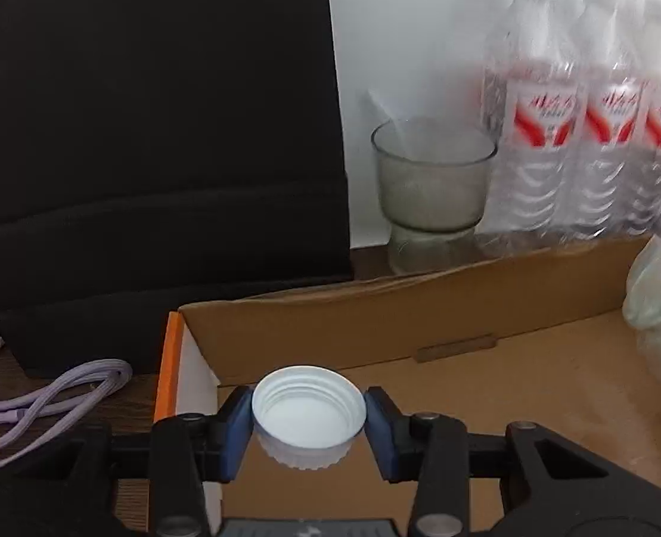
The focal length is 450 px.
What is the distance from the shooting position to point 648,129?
27.0 cm

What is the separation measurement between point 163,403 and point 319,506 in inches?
3.76

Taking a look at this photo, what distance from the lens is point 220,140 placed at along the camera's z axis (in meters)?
0.196

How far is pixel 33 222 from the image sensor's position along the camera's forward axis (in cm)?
21.1

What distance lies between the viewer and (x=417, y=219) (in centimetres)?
28.9

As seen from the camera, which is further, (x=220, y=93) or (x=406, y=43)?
(x=406, y=43)

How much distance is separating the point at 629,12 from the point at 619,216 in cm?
17.5

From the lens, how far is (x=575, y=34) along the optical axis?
25.0 centimetres

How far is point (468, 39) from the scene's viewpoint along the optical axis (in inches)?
10.89

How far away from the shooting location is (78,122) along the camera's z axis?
0.182 m

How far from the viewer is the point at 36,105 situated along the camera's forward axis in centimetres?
17.4

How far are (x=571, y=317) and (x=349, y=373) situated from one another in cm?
15.8

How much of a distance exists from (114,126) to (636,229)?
0.417 metres

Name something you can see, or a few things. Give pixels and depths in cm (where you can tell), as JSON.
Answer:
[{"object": "purple cord", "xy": [2, 413]}, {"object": "black bag", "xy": [104, 127], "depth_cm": 18.6}, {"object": "open cardboard box", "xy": [372, 330], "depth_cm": 25.7}, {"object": "white bottle cap", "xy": [308, 413], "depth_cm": 12.8}]

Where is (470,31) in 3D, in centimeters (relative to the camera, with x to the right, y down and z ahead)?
(10.0, -16.8, 27.3)

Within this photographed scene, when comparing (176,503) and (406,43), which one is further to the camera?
(406,43)

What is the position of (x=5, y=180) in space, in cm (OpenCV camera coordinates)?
(-17.7, -5.1, 19.4)

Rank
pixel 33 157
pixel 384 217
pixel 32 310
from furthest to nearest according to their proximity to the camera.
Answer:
pixel 384 217 > pixel 32 310 > pixel 33 157
